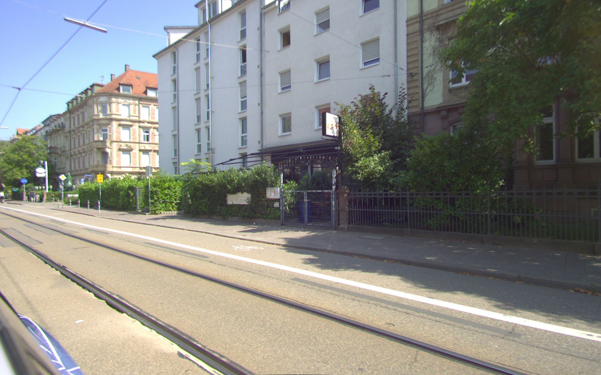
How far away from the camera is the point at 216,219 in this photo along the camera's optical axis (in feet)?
52.8

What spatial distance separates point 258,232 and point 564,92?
985 cm

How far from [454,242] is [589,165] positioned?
5520 millimetres

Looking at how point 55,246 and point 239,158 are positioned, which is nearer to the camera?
point 55,246

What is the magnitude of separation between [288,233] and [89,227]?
9.88m

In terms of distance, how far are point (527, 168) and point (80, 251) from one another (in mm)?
14132

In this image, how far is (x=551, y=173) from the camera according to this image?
1064 centimetres

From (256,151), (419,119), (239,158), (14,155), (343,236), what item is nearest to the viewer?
(343,236)

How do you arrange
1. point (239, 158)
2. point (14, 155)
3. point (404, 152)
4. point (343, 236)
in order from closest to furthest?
point (343, 236), point (404, 152), point (239, 158), point (14, 155)

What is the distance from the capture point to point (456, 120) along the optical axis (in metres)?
14.2

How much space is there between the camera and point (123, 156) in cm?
4705

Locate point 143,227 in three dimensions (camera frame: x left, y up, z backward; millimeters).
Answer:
(7273, -1926, -14903)

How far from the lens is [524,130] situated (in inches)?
254

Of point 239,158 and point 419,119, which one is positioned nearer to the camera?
point 419,119

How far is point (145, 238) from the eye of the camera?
1064 centimetres

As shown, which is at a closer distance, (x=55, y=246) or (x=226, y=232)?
(x=55, y=246)

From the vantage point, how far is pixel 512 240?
7893 millimetres

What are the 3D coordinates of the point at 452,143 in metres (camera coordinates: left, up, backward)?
(-4.45, 1.18, -8.87)

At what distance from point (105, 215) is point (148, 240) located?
15.3 meters

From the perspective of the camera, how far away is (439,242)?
28.9ft

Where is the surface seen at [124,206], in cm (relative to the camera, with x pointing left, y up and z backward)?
(1303, -148, -2377)

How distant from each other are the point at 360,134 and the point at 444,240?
4.56 m

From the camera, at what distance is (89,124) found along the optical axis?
47.8 m
